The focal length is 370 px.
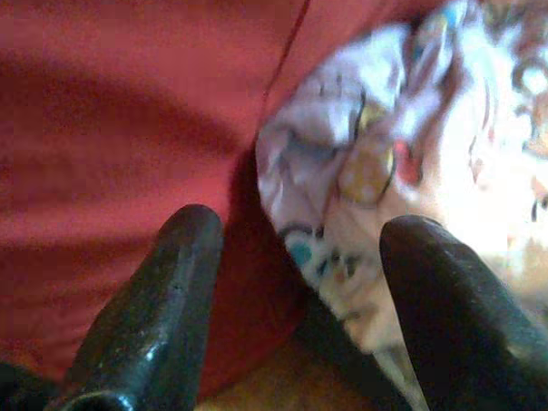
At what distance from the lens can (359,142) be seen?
1.154 feet

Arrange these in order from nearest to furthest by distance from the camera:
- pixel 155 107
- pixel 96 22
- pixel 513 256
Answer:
pixel 96 22, pixel 155 107, pixel 513 256

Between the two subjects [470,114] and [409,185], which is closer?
[409,185]

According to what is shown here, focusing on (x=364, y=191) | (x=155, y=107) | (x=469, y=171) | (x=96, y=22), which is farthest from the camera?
(x=469, y=171)

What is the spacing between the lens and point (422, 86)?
38.9 centimetres

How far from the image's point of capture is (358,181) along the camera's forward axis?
0.330m

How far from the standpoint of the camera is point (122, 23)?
134 mm

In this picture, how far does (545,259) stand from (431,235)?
24.8cm

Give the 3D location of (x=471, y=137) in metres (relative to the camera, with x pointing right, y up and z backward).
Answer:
(0.191, 0.066, -0.356)

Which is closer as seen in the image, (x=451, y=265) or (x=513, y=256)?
(x=451, y=265)

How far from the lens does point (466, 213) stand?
28.6cm

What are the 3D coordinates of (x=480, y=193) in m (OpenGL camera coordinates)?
(0.205, 0.012, -0.364)

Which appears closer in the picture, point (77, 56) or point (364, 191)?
point (77, 56)

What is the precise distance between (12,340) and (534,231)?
412 millimetres

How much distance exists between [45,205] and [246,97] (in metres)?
0.145

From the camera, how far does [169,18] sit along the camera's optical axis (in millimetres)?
149

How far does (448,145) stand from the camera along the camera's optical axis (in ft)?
1.036

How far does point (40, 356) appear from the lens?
338 mm

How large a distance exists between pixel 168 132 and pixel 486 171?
324 mm

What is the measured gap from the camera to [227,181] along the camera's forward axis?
0.350 meters

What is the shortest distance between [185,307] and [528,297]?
0.315 metres

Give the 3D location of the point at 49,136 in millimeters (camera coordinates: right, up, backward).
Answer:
(-92, 28, -152)
